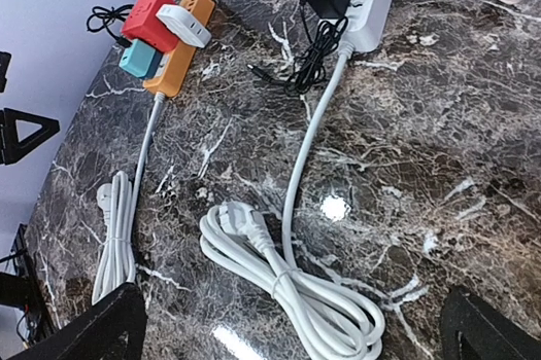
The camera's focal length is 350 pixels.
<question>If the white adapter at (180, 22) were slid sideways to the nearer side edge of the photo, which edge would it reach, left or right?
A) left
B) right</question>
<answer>A</answer>
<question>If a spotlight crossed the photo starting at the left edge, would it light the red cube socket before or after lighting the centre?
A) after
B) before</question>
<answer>B</answer>
